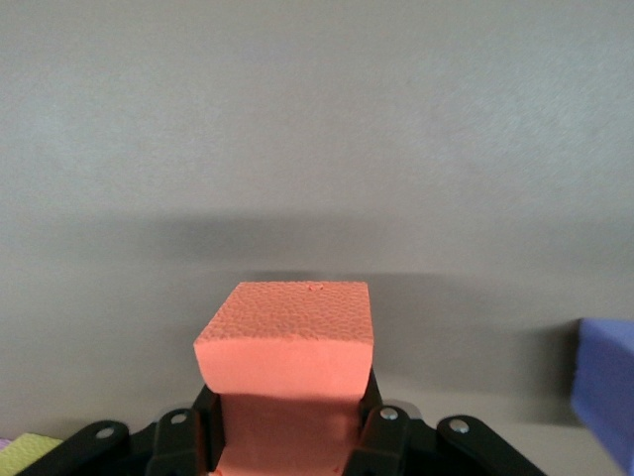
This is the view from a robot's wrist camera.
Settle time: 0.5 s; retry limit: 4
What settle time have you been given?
The settle time is 0.5 s.

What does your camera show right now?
An orange block sits between two black gripper fingers over a plain grey surface, with a blue block partly visible on the right and yellow and purple pieces at the lower left.

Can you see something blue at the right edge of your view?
Yes, part of a blue block is visible at the right edge.

For my depth test, please say which of the surface at x=472, y=50 and the surface at x=158, y=144 is the farther object.
the surface at x=158, y=144

Say the depth of the surface at x=141, y=234. Give it in centimetres.
26.0 cm

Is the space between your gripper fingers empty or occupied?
It is occupied by an orange block.

What's the distance from my viewpoint to the surface at x=332, y=234 in centimetres?
23.9 cm

camera to the surface at x=401, y=259 longer than camera to the orange block at x=287, y=342? True or false?
true

